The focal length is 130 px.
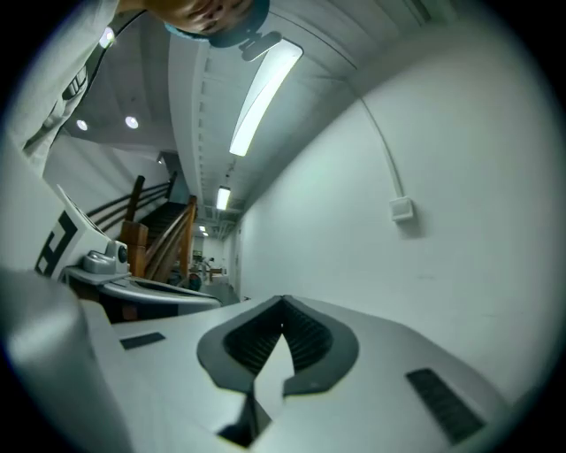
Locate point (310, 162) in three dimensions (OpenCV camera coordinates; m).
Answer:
(0.231, -0.576, 1.079)

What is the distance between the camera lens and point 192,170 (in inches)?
70.12

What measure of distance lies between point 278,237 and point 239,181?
5.826 ft

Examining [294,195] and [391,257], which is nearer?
[391,257]

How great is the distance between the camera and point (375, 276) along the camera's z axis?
0.519m

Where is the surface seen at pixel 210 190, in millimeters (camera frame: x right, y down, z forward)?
(-1780, -907, 2892)

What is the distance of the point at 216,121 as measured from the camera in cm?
122.4

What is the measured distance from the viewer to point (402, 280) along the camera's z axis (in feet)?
1.344

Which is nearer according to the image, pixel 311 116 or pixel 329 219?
pixel 329 219

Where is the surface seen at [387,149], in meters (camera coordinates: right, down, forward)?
(0.515, -0.391, 0.509)

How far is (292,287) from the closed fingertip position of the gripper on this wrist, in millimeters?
1084

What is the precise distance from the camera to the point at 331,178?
851mm

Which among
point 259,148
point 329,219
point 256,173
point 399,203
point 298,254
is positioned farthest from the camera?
point 256,173

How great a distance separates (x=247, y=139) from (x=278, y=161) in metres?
0.679

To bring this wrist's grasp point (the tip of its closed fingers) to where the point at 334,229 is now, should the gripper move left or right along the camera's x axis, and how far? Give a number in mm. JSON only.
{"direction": "right", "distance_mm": 313}

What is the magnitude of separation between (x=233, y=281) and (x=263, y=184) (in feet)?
10.768

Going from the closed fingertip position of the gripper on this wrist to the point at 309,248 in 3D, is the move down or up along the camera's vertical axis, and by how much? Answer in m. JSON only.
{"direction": "down", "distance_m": 0.092}

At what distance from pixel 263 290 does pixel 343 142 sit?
1770mm

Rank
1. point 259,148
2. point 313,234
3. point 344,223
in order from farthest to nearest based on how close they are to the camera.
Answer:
point 259,148
point 313,234
point 344,223

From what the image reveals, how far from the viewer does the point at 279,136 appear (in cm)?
151.9

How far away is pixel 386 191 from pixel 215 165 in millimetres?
2420

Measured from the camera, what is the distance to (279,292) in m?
1.261

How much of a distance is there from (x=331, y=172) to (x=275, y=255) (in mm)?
1005

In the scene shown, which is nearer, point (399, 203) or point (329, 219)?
point (399, 203)

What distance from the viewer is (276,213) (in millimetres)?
1585

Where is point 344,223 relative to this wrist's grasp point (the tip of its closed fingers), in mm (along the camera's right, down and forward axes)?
(350, -82, 616)

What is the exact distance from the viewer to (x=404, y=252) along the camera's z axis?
0.425m
